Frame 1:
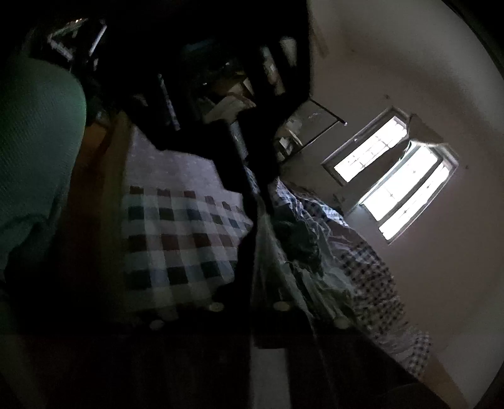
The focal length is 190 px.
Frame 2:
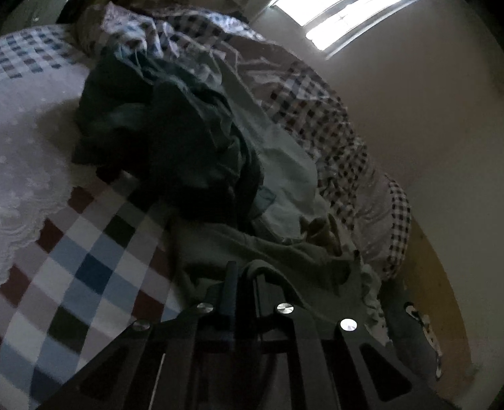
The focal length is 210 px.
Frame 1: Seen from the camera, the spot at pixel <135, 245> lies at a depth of 20.4cm.
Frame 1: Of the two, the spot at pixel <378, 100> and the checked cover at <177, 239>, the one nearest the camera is the checked cover at <177, 239>.
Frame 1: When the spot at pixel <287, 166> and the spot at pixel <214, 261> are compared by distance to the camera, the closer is the spot at pixel <214, 261>.
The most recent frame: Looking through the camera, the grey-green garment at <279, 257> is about 23.4cm away.
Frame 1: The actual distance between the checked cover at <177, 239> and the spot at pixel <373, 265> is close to 108.2cm.
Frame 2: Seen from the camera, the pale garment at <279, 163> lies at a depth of 42.6cm.
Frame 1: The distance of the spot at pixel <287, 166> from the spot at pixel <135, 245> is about 173.5cm.
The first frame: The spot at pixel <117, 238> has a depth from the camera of 19.5cm.
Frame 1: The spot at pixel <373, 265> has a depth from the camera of 92.5cm.
